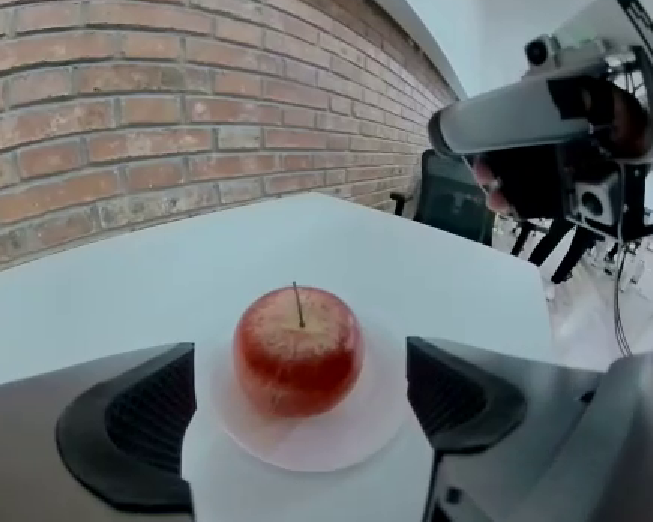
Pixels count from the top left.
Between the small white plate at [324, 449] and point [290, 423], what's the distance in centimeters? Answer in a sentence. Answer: The small white plate at [324, 449] and point [290, 423] are 2.8 cm apart.
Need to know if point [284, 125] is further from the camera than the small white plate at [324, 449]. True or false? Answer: true
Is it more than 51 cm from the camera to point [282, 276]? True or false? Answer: false
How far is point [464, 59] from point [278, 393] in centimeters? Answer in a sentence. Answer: The distance from point [464, 59] to point [278, 393] is 201.7 cm.
